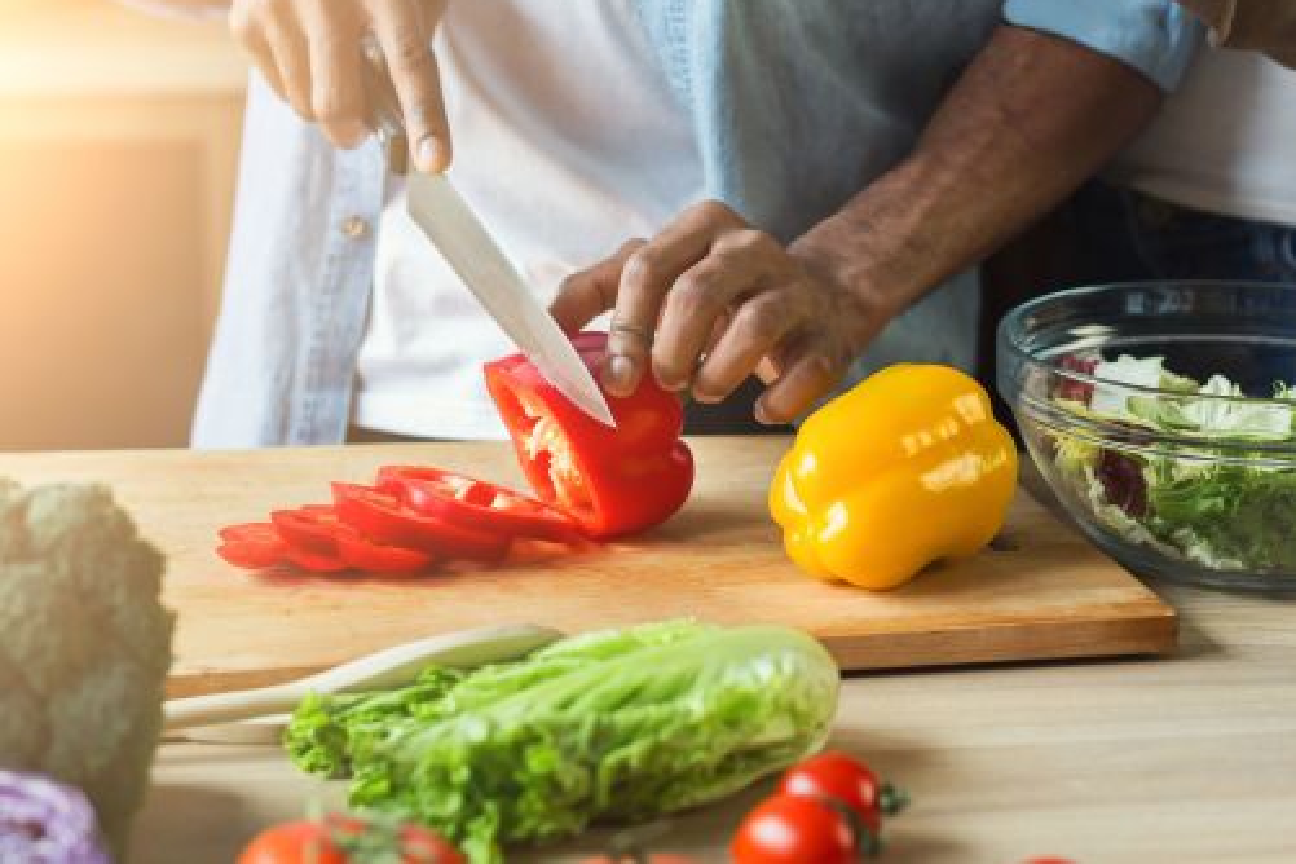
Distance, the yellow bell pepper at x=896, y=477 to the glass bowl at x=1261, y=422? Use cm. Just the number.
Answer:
15.4
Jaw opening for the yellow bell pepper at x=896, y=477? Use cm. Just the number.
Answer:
8.1
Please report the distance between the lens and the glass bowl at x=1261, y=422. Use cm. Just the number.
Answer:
132.5
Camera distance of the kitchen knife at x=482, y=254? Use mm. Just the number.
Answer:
1387
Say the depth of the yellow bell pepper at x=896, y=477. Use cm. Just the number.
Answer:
134.1
